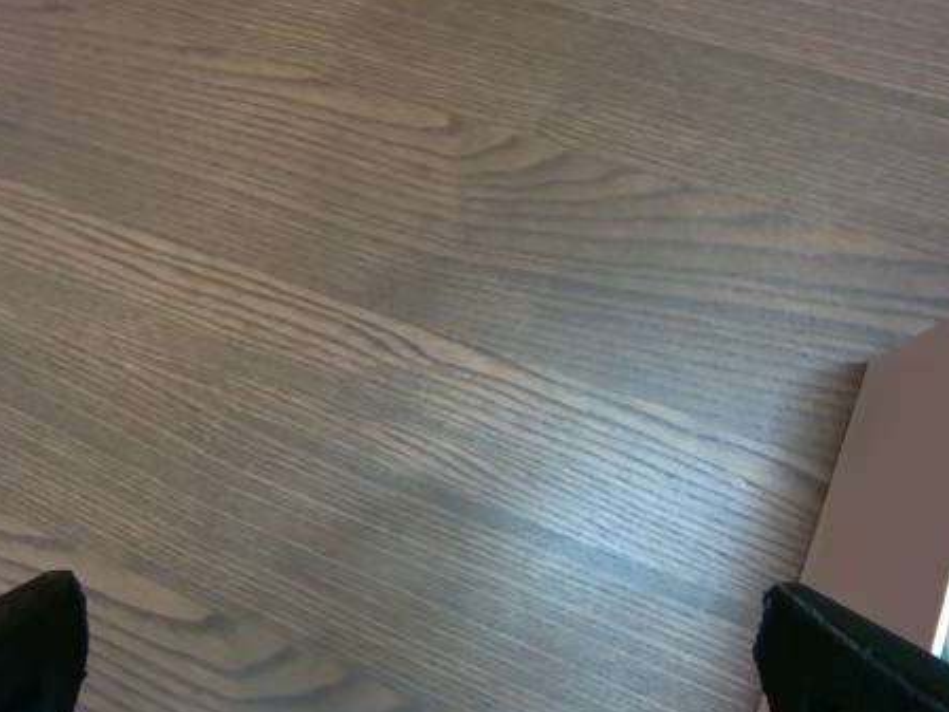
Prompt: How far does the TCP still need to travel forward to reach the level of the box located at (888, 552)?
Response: 118 millimetres.

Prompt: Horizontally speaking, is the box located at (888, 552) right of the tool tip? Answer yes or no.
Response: Yes.

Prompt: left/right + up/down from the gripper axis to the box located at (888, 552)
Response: 164 millimetres to the right, 94 millimetres down.

